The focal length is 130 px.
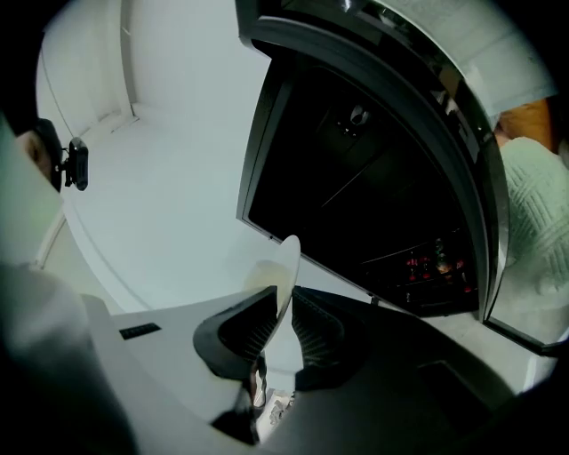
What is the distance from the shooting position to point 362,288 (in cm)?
35.7

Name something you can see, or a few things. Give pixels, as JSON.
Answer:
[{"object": "plate", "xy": [287, 266]}]

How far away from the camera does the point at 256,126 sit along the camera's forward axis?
0.464 feet

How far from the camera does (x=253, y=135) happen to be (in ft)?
0.499
